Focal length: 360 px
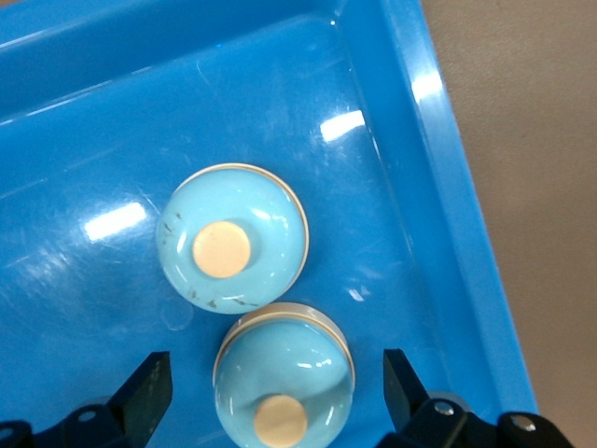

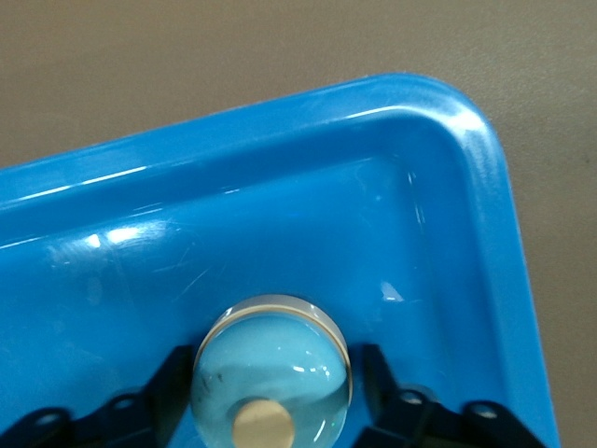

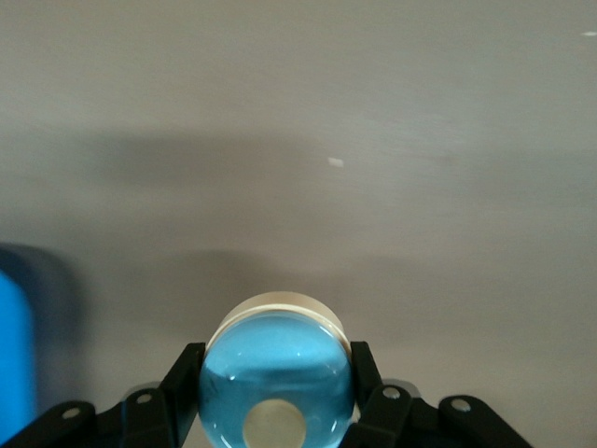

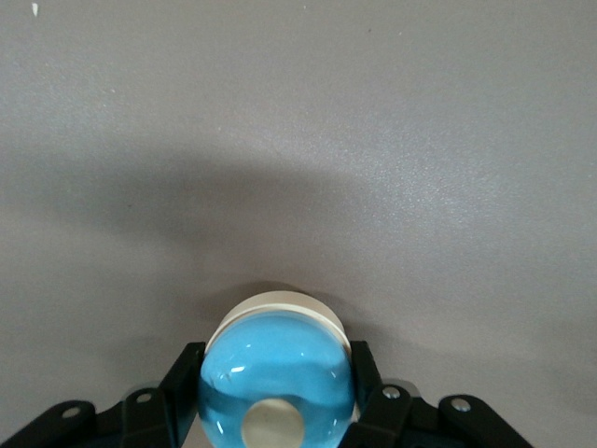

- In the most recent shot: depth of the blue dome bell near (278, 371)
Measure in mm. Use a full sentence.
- The blue dome bell near (278, 371) sits 121 mm from the camera.
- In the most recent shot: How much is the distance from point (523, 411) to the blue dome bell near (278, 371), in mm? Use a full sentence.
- Measured point to point, point (523, 411) and the blue dome bell near (278, 371) are 126 mm apart.
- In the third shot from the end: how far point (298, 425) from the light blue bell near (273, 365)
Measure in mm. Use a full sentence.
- The estimated distance from the light blue bell near (273, 365) to point (298, 425) is 22 mm.
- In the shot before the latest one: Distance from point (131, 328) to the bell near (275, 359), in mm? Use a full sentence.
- The distance from the bell near (275, 359) to point (131, 328) is 156 mm.
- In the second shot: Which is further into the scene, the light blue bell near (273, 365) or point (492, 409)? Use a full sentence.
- Of the light blue bell near (273, 365) and point (492, 409), the one farther from the camera is the light blue bell near (273, 365).
